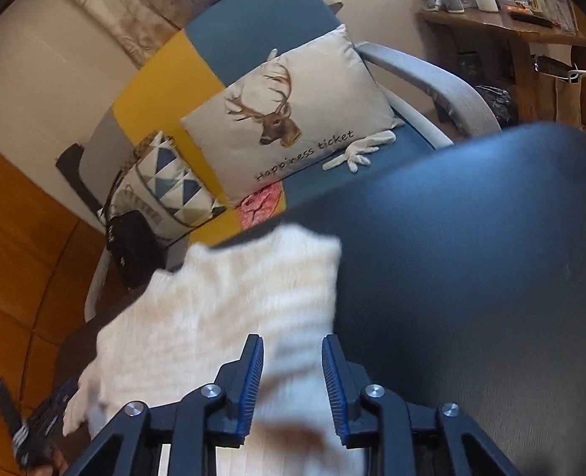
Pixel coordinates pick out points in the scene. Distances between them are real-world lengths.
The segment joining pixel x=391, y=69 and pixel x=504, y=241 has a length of 489 millimetres.
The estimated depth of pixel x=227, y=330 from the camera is 197 millimetres.
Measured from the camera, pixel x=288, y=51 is 566 millimetres away.
